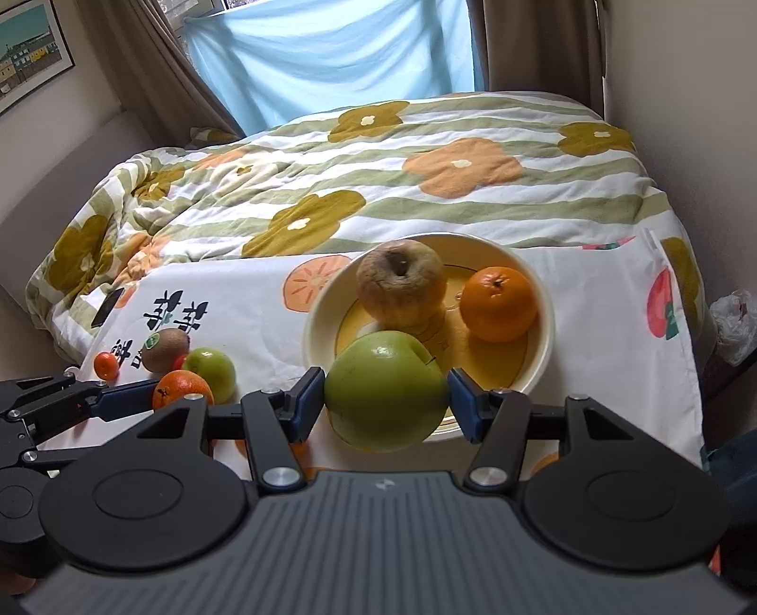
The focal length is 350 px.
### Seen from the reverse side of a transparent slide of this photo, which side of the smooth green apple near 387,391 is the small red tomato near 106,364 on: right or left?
Right

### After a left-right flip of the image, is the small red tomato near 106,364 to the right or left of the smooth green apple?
Right

